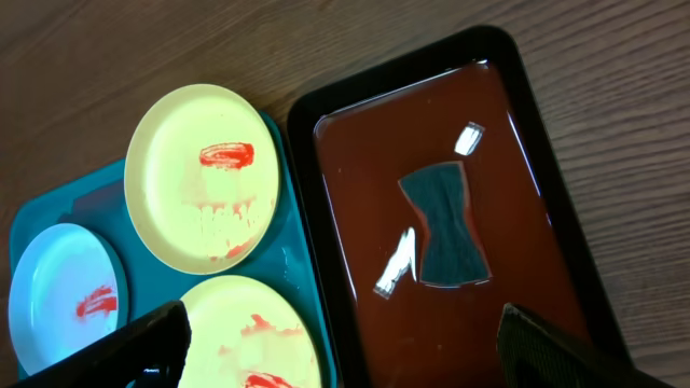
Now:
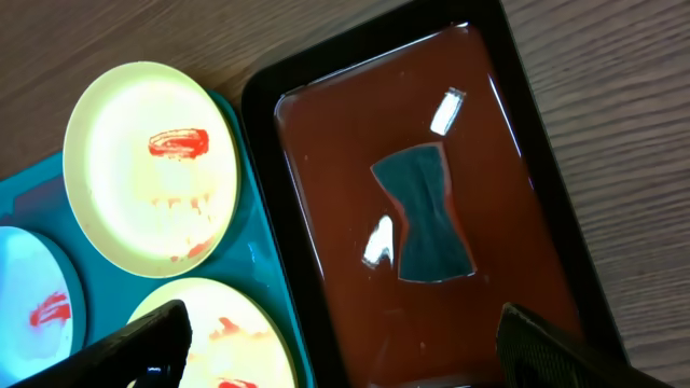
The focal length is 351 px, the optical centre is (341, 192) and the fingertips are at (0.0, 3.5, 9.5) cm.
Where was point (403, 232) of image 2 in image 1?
[425, 239]
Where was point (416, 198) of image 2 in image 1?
[438, 209]
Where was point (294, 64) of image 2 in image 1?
[334, 90]
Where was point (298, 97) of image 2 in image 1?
[336, 118]
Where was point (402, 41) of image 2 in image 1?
[430, 74]
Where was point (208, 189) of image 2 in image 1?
[250, 196]
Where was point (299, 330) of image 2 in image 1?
[326, 327]
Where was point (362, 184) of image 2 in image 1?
[390, 196]
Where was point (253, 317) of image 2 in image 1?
[284, 314]
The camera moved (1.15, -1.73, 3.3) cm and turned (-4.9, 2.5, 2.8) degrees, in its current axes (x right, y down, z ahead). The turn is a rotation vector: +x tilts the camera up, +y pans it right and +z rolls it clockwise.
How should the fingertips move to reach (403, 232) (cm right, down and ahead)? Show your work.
Match in image 1: (425, 239)
Lens distortion: small
With the camera's turn undone = (425, 239) rotated by (4.9, -2.5, -2.8) degrees = (410, 205)
Shift in y = 205 - 232 = -27 px
Pixels from centre = 205 - 192 = 13 px
Depth = (focal length * move down - pixels from centre * move ahead) / shift = (351 * (-1.73) - 13 * 3.3) / (-27) = (-607.23 - 42.9) / (-27) = -650.13 / (-27) = 24.1 cm
Right of the camera = (x - centre x) * depth / focal length = (403 - 341) * 24.1 / 351 = 4.3 cm
Down from the camera = (y - centre y) * depth / focal length = (232 - 192) * 24.1 / 351 = 2.7 cm
Offset = (right, down, depth) - fingertips = (4.3, 2.7, 24.1) - (0.0, 3.5, 9.5) = (4.3, -0.8, 14.6) cm
Between the fingers? no
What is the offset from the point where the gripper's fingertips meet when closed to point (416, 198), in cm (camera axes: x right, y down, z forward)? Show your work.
Match in image 1: (438, 209)
Lens distortion: small
With the camera's turn undone = (438, 209) rotated by (4.9, -2.5, -2.8) degrees = (422, 175)
Shift in y = 175 - 198 = -23 px
Pixels from centre = 175 - 192 = -17 px
Depth = (focal length * move down - pixels from centre * move ahead) / shift = (351 * (-1.73) - (-17) * 3.3) / (-23) = (-607.23 - (-56.1)) / (-23) = -551.13 / (-23) = 24.0 cm
Right of the camera = (x - centre x) * depth / focal length = (416 - 341) * 24.0 / 351 = 5.1 cm
Down from the camera = (y - centre y) * depth / focal length = (198 - 192) * 24.0 / 351 = 0.4 cm
Offset = (right, down, depth) - fingertips = (5.1, 0.4, 24.0) - (0.0, 3.5, 9.5) = (5.1, -3.1, 14.5) cm
Between the fingers? no
